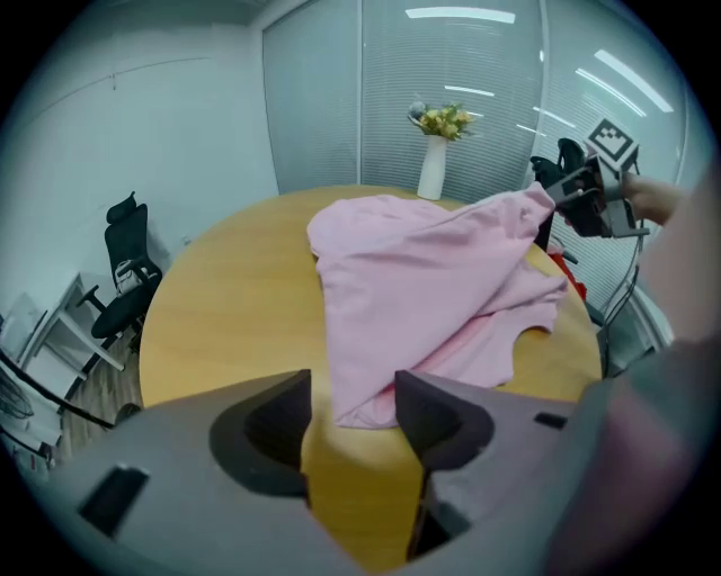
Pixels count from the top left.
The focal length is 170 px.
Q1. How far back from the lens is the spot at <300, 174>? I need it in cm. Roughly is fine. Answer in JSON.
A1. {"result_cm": 142}

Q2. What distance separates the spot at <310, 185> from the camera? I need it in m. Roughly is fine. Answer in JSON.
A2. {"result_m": 1.44}

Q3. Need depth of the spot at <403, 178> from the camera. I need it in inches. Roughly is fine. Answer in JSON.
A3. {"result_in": 40}

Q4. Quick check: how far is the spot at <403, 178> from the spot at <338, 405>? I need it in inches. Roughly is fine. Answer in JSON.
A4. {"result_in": 50}

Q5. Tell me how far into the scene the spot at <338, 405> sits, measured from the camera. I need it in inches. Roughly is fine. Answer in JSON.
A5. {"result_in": 4}

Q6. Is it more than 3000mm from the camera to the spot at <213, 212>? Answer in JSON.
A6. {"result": false}

